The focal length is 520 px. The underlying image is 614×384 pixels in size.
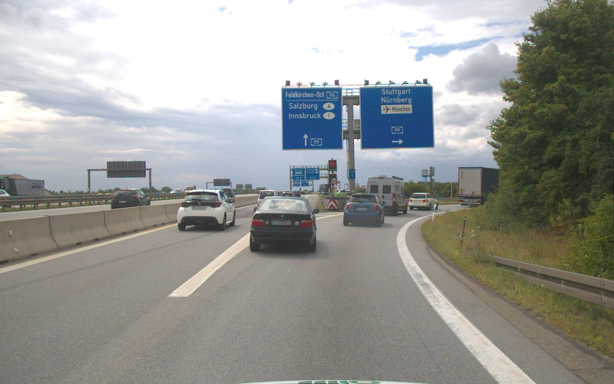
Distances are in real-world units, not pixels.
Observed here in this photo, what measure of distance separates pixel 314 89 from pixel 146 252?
124ft

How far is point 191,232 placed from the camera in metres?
18.7

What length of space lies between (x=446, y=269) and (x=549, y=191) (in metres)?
9.43

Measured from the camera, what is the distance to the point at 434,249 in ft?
45.7

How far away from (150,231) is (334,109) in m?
32.1

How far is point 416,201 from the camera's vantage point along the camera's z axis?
4508 centimetres

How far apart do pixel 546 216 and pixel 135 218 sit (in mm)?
15359

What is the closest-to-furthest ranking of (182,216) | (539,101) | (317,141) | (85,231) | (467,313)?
1. (467,313)
2. (85,231)
3. (182,216)
4. (539,101)
5. (317,141)

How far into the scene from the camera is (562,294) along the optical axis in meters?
6.80

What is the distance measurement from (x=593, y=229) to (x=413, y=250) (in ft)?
13.9

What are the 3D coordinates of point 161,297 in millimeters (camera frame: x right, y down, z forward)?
(-2159, 1483, 7382)

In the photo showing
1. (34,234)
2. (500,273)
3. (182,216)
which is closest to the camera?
(500,273)

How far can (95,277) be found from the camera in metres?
9.03

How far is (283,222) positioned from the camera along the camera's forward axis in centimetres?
1217

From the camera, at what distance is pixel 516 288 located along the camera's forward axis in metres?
7.86

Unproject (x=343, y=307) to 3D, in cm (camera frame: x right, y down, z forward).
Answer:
(42, 152, 696)

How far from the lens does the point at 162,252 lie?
12.7m

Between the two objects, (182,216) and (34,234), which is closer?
(34,234)

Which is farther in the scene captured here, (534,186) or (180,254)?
(534,186)

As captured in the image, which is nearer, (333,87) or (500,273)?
(500,273)

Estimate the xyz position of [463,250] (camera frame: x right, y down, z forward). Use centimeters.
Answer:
(368, 143, 1251)

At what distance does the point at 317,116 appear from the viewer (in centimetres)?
4869

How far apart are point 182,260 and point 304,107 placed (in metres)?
38.5
